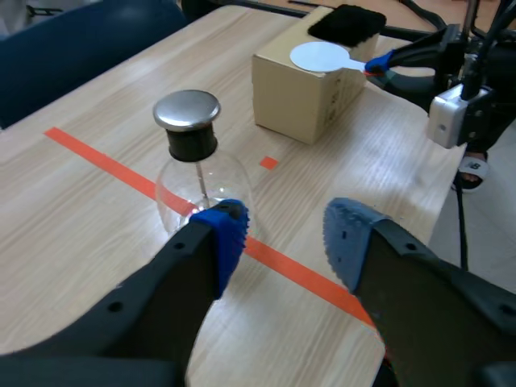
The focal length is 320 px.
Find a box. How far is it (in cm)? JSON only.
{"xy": [298, 102], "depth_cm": 39.5}
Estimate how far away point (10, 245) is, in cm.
34.2
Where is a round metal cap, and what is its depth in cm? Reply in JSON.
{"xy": [185, 110], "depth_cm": 23.2}
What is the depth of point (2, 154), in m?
0.439
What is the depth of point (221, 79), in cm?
54.2
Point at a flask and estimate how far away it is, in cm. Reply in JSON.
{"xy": [201, 175], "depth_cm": 26.1}
